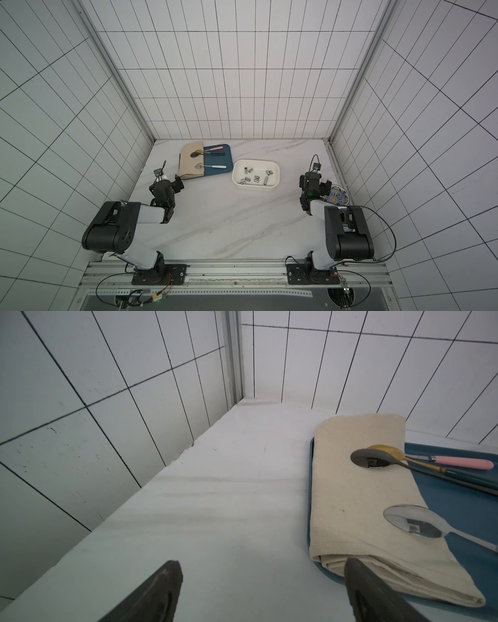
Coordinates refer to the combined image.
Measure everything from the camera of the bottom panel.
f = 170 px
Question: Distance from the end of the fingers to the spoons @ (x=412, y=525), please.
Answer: 7.6 inches

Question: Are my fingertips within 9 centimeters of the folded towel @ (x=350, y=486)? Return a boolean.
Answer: False

